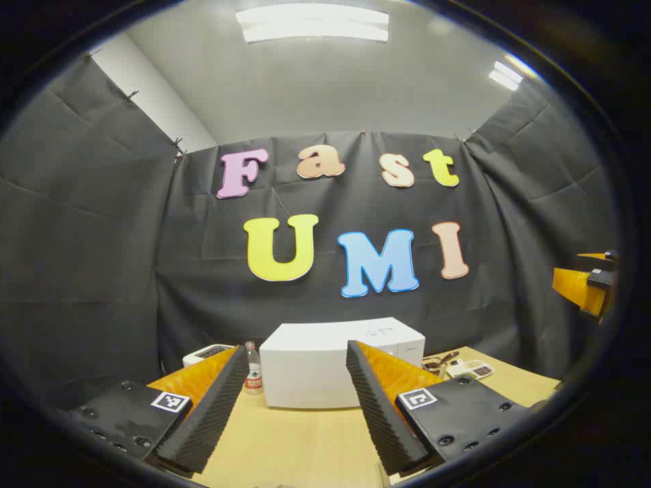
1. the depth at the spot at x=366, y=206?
I'd say 105.1 cm.
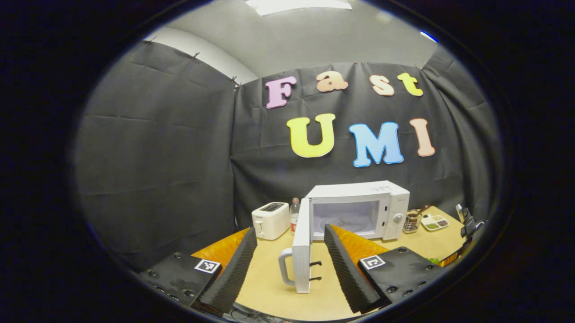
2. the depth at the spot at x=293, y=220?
I'd say 68.1 cm.
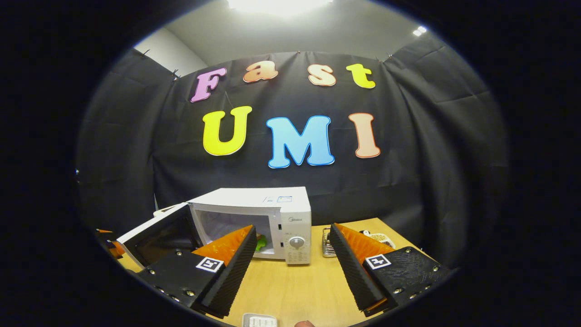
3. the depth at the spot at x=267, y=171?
I'd say 74.9 cm.
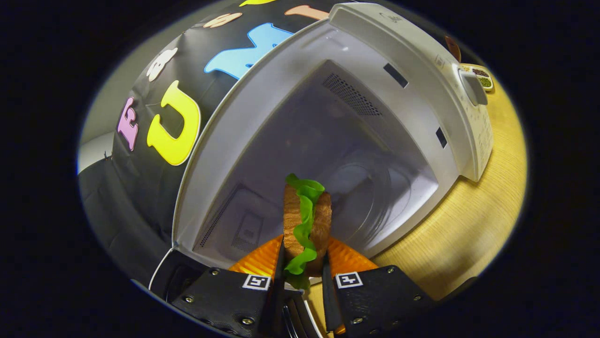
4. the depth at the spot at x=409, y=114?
I'd say 8.4 cm.
